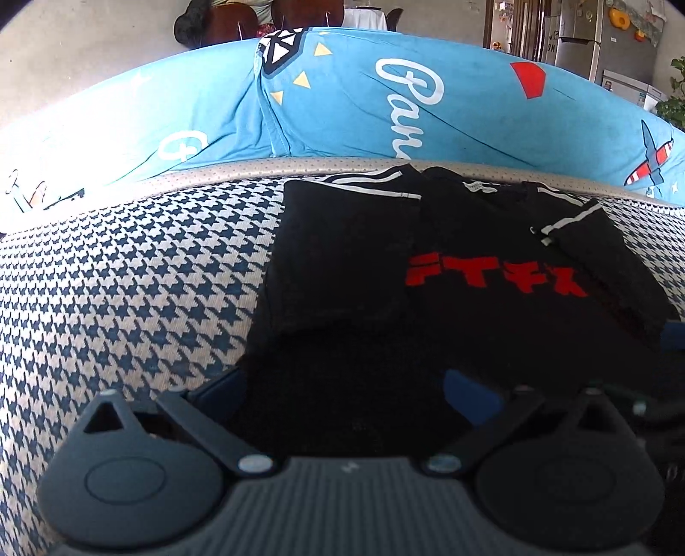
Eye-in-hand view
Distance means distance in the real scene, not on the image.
how far away is point (325,21) from point (233,246)
A rough figure will do.
151 cm
I want to know how far point (545,343) is from the camera. A rough figure will do.
18 cm
Who is nearer to the camera, point (291,118) or point (502,333)?
point (502,333)
How much extra distance from the camera does point (491,159) have compared with point (233,246)? A rough figure will do.
10 cm
What's the spatial distance between point (291,118) and point (502,333)? A rough figure will do.
32 cm
